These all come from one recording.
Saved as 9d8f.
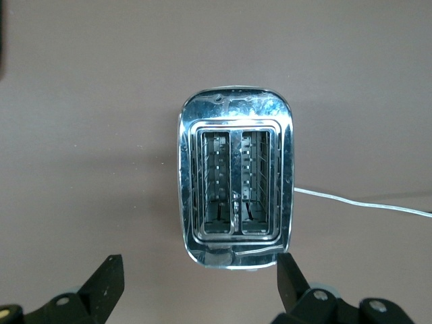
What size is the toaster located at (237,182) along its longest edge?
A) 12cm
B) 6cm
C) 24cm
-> C
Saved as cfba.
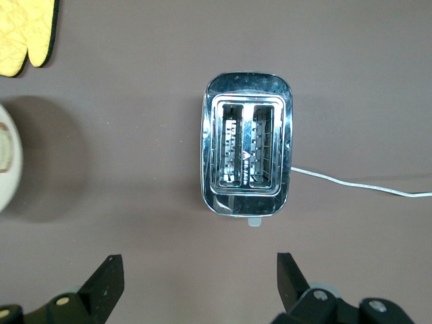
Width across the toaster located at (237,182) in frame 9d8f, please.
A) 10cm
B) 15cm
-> B
